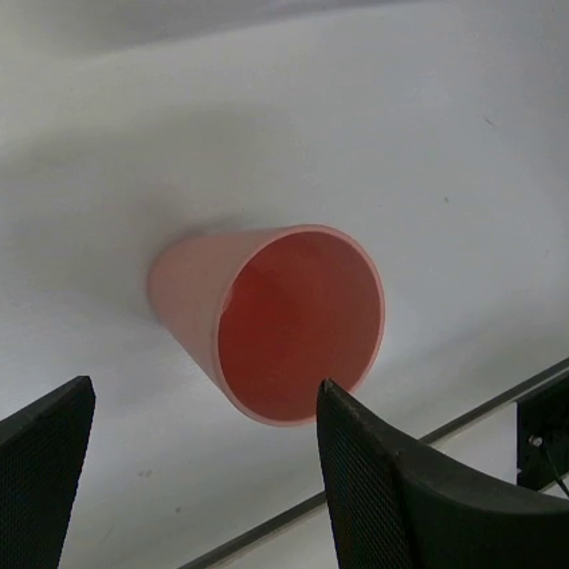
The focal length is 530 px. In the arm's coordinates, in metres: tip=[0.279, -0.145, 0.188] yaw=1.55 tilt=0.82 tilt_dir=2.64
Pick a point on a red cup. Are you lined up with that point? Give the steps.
Red cup: at (274, 309)
Where the gripper would land if it went straight down: (80, 305)
Offset right in the picture ≈ 0.099 m
Offset up in the picture ≈ -0.001 m
Picture right, in the arm's axes = (cos(yaw), sin(yaw)) = (cos(1.55), sin(1.55)) = (0.021, 1.000)
Picture up, in the arm's axes = (-sin(yaw), cos(yaw)) = (-1.000, 0.021)
Move = offset right × picture right + offset up × picture up = 0.099 × (0.021, 1.000) + (-0.001) × (-1.000, 0.021) = (0.003, 0.099) m
Target = tip + move = (0.279, -0.145) + (0.003, 0.099) = (0.282, -0.046) m
Length of the move = √(0.003² + 0.099²) = 0.099 m
Lined up (within 0.02 m)? 0.099 ≥ 0.02, so no
